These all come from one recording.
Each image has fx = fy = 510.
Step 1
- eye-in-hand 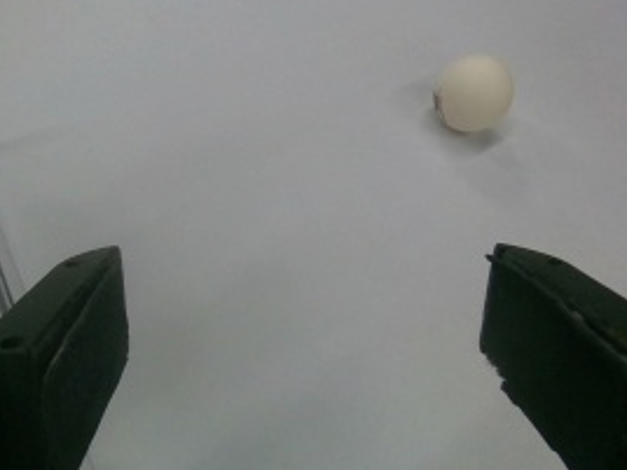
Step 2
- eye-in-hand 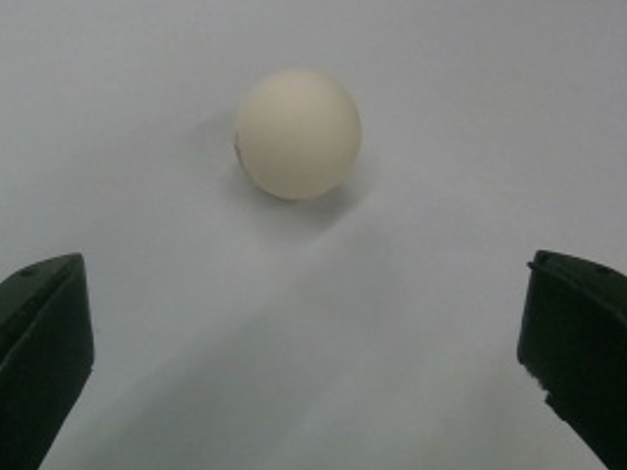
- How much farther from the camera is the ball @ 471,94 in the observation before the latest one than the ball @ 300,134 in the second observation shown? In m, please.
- 0.112 m
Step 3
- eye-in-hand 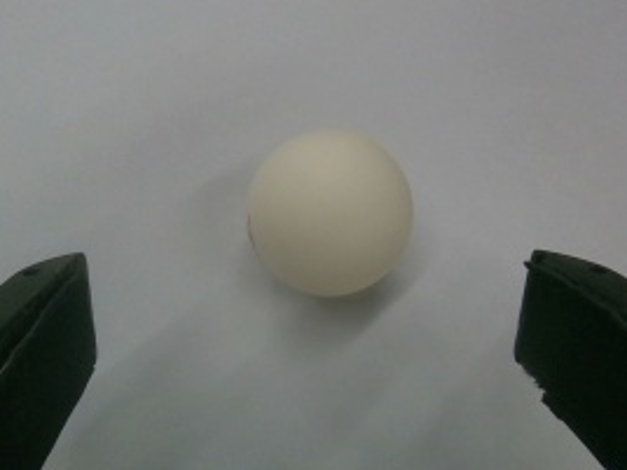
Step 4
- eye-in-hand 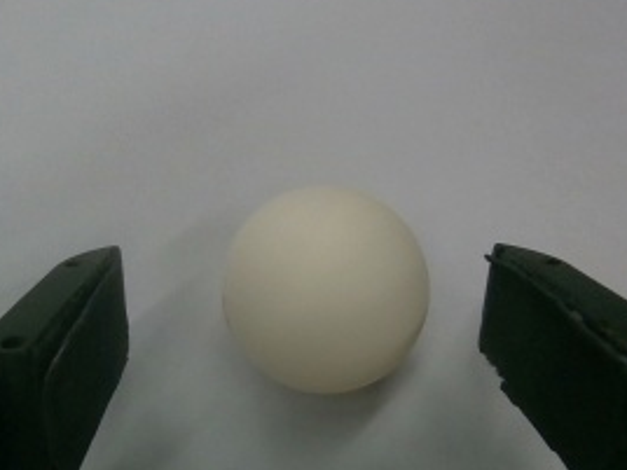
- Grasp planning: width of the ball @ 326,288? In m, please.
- approx. 0.037 m
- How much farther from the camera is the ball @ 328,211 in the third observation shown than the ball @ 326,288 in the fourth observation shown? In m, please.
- 0.024 m
